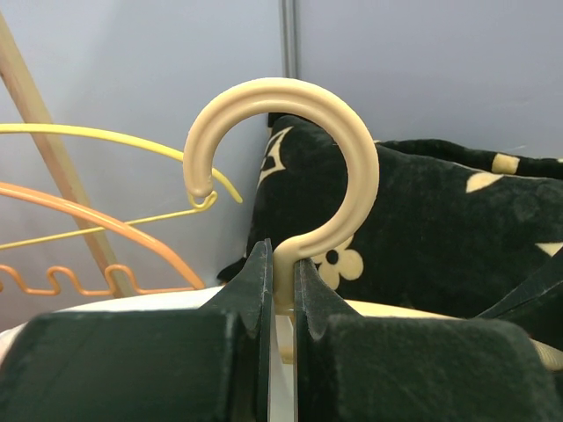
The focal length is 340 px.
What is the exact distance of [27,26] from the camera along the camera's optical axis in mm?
412

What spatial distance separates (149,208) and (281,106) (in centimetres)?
57.3

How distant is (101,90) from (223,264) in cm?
46.0

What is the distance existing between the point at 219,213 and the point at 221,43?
340 mm

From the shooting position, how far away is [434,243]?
466mm

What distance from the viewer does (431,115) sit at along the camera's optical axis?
62.5 cm

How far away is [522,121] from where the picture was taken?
0.539 meters

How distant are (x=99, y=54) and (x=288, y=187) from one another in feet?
1.146

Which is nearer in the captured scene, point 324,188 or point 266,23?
point 324,188

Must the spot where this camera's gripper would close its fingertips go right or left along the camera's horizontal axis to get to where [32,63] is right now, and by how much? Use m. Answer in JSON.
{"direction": "left", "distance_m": 0.319}

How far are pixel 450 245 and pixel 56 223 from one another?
0.565m

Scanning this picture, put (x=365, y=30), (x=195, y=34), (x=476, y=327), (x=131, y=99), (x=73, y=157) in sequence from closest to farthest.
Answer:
(x=476, y=327) < (x=73, y=157) < (x=131, y=99) < (x=195, y=34) < (x=365, y=30)

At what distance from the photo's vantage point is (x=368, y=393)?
0.030m

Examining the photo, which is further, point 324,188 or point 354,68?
point 354,68

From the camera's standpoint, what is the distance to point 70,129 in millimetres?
294

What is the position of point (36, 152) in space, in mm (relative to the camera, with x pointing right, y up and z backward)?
(-338, 83, -459)

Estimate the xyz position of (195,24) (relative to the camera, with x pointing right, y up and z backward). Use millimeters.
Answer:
(-153, 320, -572)

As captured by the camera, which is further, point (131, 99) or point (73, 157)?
point (131, 99)

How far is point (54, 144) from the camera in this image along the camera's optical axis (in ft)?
1.035

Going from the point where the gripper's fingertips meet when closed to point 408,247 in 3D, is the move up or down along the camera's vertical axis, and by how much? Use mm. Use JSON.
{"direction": "down", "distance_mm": 28}

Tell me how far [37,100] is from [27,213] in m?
0.249

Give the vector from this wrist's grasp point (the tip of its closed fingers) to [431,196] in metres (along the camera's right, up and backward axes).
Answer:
(0.207, 0.044, -0.339)

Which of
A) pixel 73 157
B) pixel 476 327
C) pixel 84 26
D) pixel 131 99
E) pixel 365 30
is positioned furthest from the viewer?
pixel 365 30

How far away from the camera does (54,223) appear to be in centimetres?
50.4

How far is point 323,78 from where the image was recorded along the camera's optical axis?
0.732 metres

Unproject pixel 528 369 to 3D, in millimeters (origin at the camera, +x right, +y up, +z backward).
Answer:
(22, -14, -31)

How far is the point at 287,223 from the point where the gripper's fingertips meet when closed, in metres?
0.458
